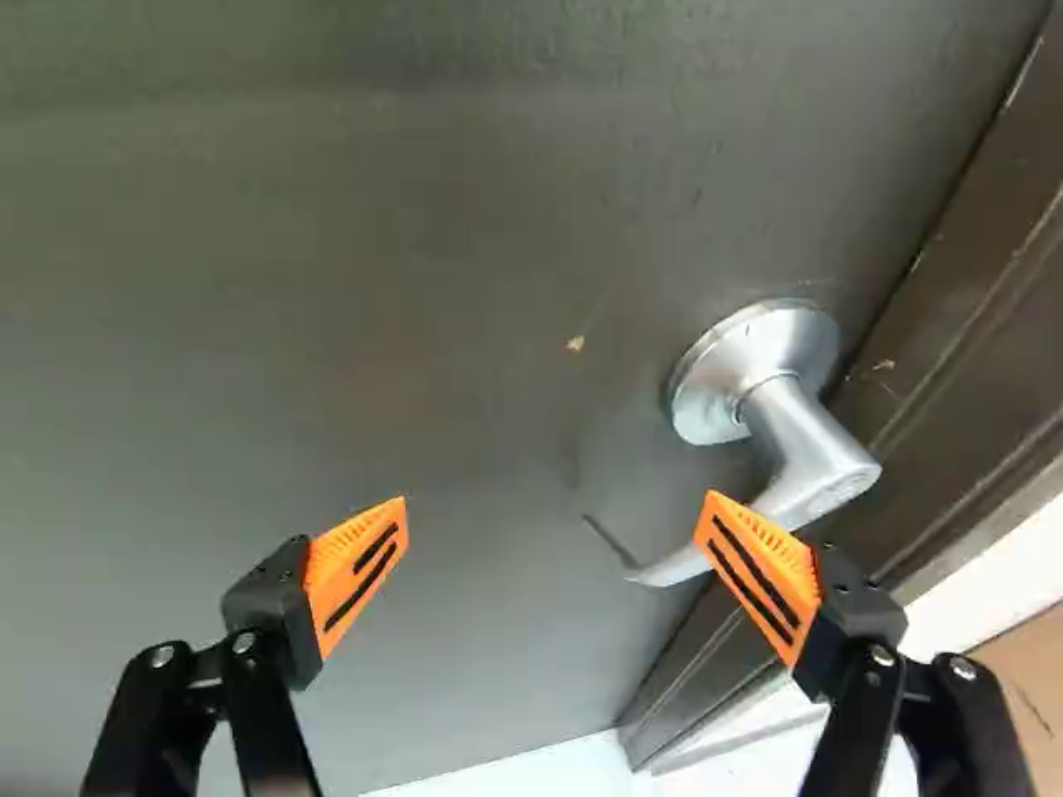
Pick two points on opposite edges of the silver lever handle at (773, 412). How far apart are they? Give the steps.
Physical span: about 8.8 cm
Edges: (727, 319), (824, 514)
Apparent span = sqrt((824 - 727)^2 + (514 - 319)^2) = 218 px
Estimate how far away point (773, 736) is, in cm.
83.6
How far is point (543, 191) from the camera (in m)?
0.126
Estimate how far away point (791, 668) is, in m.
0.116
